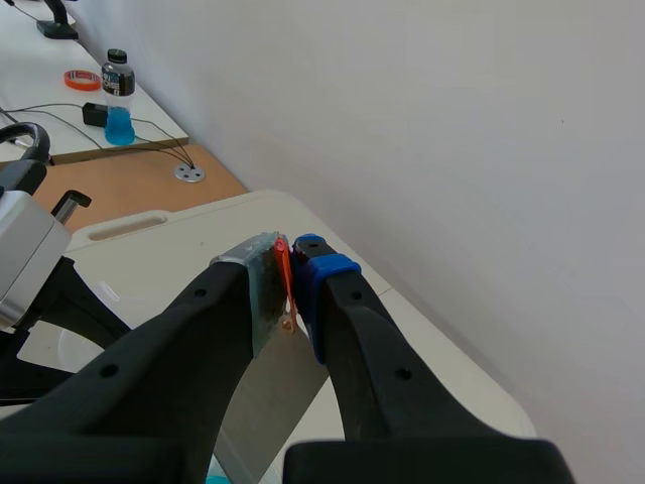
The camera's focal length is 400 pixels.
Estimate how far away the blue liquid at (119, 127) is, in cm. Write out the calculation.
Physical span ≈ 8.9 cm
Opposite edges: (119, 108), (119, 144)
Span in the image = 144 - 108 = 36 px
Depth = focal length × physical span / span in the image = 400 × 8.9 / 36 = 98.9 cm
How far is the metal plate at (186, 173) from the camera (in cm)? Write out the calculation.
Physical span ≈ 7.4 cm
Opposite edges: (173, 170), (203, 175)
Span in the image = √((203 - 173)² + (175 - 170)²) = 30 px
Depth = focal length × physical span / span in the image = 400 × 7.4 / 30 = 98.7 cm
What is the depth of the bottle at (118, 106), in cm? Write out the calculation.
Physical span ≈ 22.6 cm
Opposite edges: (118, 49), (118, 144)
Span in the image = 144 - 49 = 95 px
Depth = focal length × physical span / span in the image = 400 × 22.6 / 95 = 95.2 cm
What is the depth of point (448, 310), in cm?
71.3
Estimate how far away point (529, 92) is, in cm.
51.5
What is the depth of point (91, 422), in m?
0.053
